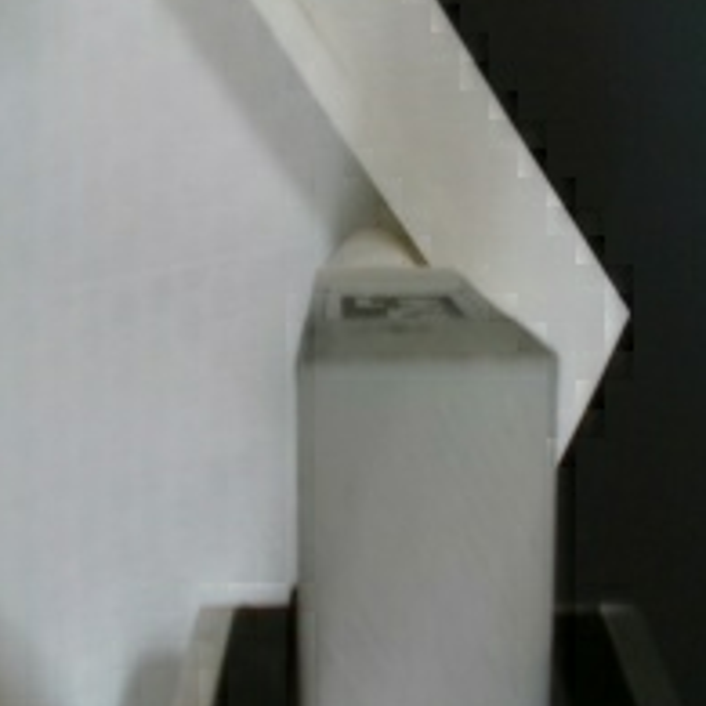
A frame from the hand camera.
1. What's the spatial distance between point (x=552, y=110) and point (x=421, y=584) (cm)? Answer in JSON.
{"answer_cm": 12.2}
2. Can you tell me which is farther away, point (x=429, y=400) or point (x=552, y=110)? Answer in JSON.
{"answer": "point (x=552, y=110)"}
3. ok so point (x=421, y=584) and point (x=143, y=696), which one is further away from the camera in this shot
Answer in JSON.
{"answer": "point (x=143, y=696)"}
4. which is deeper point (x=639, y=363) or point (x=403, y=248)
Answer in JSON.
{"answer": "point (x=639, y=363)"}
